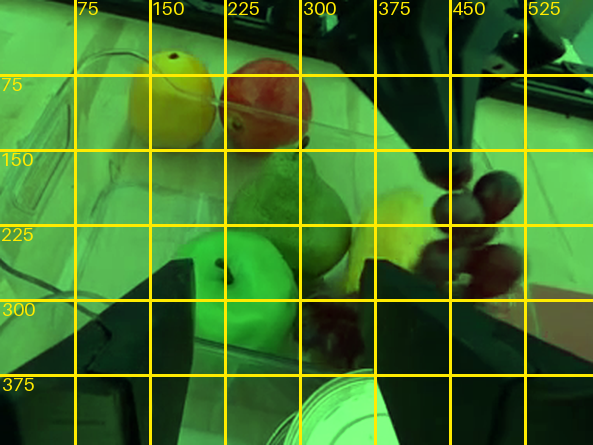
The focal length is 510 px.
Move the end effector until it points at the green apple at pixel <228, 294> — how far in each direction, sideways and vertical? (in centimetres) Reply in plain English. Correction is 1 cm left and 8 cm down.
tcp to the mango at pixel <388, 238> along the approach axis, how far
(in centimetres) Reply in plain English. It's 19 cm.
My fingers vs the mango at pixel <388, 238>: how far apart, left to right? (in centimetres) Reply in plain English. 9 cm right to line up with the mango at pixel <388, 238>.
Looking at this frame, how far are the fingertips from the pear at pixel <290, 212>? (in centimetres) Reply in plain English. Roughly 19 cm.
